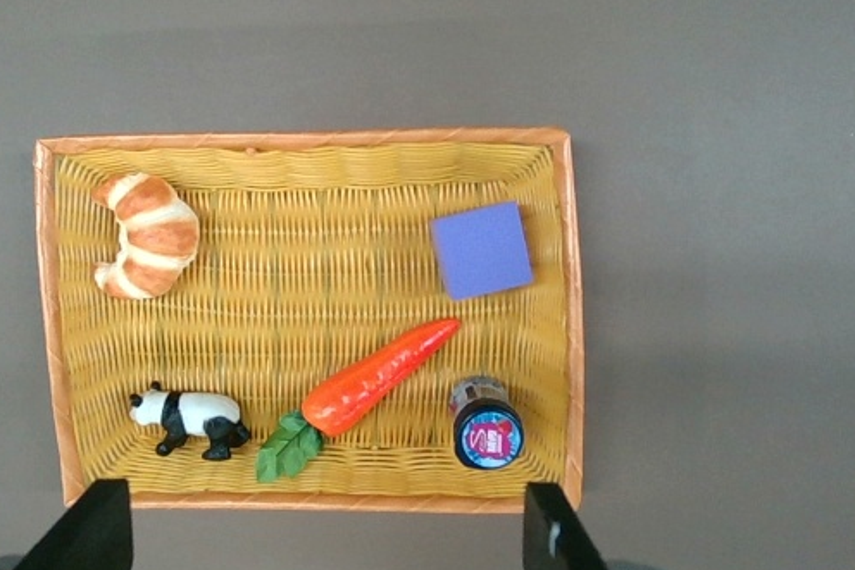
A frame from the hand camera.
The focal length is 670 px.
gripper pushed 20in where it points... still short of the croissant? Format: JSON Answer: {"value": false}
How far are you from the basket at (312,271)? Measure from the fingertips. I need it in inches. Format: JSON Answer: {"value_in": 15.5}
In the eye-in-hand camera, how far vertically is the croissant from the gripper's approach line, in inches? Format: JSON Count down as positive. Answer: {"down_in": -2.5}
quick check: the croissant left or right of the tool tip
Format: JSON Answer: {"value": "left"}
